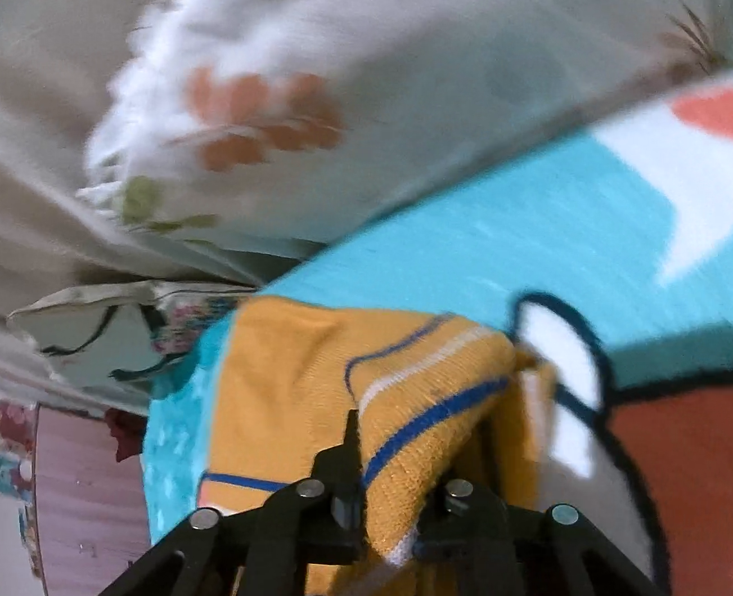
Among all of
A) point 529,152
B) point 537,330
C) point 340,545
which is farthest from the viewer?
point 529,152

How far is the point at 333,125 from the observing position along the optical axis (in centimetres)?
15.3

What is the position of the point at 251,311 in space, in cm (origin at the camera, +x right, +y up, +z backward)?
(-7.9, -0.8, -22.8)

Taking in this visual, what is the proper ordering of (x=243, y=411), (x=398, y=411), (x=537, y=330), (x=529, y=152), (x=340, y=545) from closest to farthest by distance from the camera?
(x=340, y=545), (x=398, y=411), (x=537, y=330), (x=529, y=152), (x=243, y=411)

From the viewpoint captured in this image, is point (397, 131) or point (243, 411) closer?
point (397, 131)

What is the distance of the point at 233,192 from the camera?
0.648ft

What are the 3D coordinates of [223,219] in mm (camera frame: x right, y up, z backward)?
(-102, 57, -229)

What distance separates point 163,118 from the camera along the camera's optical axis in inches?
5.64

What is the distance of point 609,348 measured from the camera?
0.10m

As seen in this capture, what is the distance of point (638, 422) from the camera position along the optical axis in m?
0.09

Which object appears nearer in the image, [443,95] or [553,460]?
[553,460]

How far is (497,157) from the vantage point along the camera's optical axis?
17.3cm

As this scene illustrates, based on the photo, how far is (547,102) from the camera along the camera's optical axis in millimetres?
136

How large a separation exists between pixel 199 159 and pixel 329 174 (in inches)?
2.97

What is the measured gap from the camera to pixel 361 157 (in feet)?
0.58

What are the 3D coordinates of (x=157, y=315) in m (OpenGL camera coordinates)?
(-0.263, -0.017, -0.380)

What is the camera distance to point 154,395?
0.63m

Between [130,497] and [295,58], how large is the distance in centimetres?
219.5

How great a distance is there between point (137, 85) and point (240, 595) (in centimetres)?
24.1

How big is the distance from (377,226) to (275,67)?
12.8 centimetres

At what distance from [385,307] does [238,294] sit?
1.006ft

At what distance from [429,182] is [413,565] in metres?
0.19
